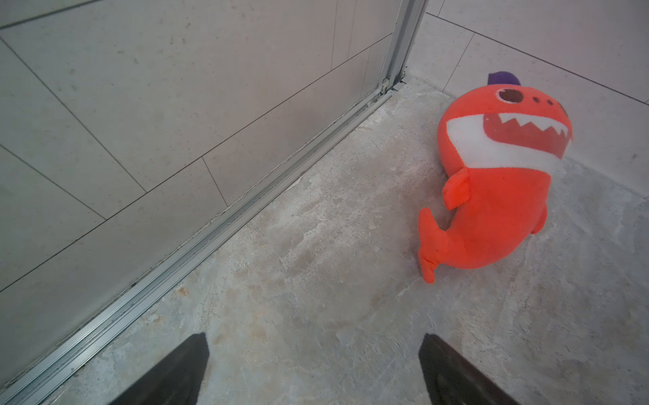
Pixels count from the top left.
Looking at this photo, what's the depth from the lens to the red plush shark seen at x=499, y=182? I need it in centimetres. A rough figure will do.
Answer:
I'd estimate 21 centimetres.
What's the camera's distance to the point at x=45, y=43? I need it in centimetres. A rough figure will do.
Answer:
The point at x=45, y=43 sits about 11 centimetres away.
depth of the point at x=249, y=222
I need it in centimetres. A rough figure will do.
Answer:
25 centimetres or so.
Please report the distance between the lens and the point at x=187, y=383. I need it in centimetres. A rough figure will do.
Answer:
I'd estimate 8 centimetres.
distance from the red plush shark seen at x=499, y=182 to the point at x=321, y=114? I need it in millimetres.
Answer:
They're about 232 millimetres apart.
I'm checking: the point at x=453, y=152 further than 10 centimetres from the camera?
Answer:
Yes.
